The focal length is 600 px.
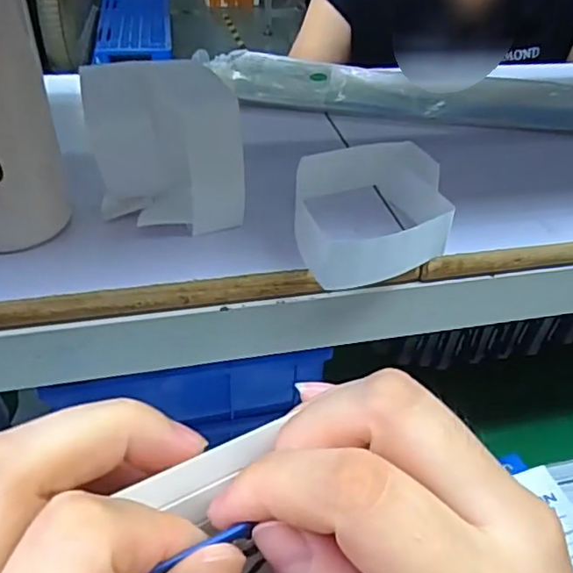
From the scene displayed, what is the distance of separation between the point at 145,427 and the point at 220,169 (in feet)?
0.652

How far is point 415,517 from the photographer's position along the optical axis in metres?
0.118

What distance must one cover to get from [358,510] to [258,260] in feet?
0.734

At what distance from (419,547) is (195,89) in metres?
0.237

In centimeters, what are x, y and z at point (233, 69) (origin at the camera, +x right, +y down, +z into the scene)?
(-4.1, -17.0, 47.9)

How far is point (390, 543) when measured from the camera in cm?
11.6

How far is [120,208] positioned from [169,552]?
0.251 meters

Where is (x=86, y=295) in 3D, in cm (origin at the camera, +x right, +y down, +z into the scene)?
(-9.6, 0.4, 29.5)

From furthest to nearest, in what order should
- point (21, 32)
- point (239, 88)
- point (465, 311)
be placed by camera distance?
point (239, 88) → point (465, 311) → point (21, 32)

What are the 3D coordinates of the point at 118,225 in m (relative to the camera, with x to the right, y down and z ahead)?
(-0.095, -0.034, 0.345)

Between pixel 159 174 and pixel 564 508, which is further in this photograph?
pixel 564 508

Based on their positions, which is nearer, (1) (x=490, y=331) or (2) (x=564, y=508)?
(2) (x=564, y=508)

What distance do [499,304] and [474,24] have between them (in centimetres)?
69.1

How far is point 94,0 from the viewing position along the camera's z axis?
1034 millimetres

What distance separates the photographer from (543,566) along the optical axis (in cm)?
12.5

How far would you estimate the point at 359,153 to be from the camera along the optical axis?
366mm

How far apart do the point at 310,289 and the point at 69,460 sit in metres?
0.200

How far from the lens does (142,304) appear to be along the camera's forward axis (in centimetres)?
30.0

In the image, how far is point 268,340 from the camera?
1.111ft

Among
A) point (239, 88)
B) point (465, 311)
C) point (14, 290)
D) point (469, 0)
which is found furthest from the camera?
point (469, 0)

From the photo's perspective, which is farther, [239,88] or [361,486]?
[239,88]

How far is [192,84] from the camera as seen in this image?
11.42 inches

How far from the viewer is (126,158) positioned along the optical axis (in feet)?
0.975
